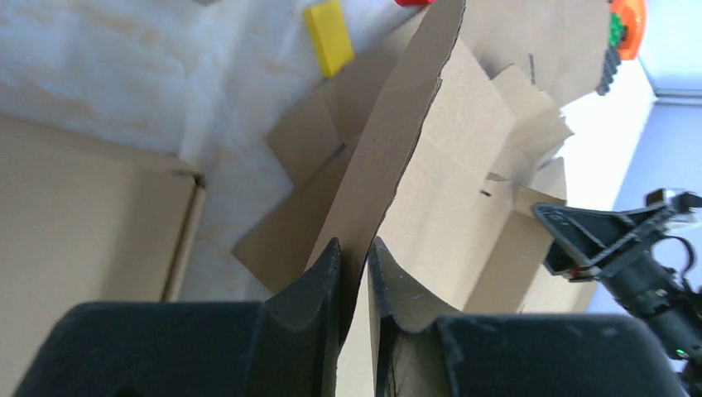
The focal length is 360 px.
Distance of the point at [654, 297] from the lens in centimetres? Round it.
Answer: 36
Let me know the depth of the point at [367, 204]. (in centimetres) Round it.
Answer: 13
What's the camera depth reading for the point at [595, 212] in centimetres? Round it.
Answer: 37
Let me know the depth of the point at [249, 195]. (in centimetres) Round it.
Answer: 27
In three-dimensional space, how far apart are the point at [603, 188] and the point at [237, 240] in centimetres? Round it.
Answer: 76
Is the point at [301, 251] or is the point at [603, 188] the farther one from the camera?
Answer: point at [603, 188]
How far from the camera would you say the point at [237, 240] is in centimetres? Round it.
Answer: 27
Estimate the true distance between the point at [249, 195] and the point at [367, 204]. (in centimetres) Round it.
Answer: 16
